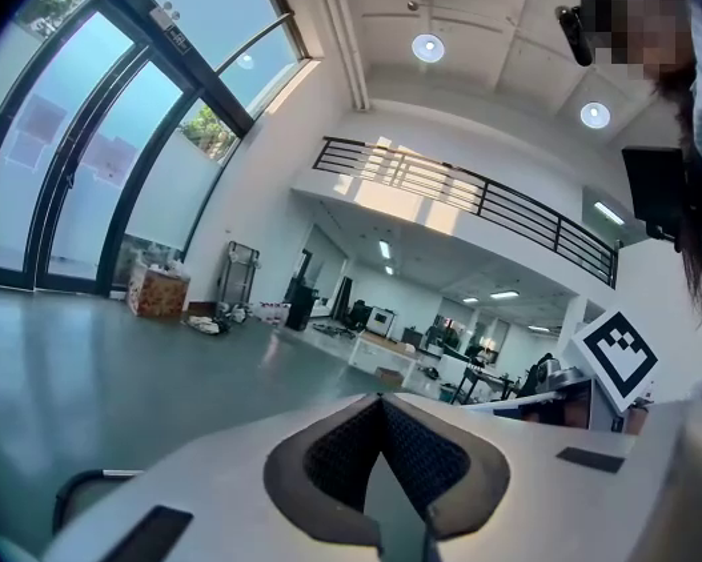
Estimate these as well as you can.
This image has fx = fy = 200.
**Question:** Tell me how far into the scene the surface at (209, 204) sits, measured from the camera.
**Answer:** Approx. 245cm

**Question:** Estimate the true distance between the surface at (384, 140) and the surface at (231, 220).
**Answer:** Approx. 308cm

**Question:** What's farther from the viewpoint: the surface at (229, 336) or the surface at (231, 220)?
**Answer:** The surface at (231, 220)

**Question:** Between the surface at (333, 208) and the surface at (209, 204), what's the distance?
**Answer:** Approx. 269cm

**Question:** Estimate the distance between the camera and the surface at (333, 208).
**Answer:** Approx. 457cm

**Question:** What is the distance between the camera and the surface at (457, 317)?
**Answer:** Approx. 664cm

